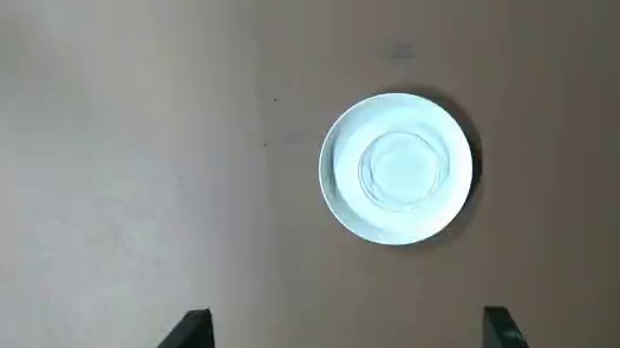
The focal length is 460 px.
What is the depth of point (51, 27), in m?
0.546
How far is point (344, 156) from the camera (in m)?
0.563
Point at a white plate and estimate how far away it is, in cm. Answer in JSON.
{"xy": [395, 168], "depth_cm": 56.5}
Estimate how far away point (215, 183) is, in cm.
56.8
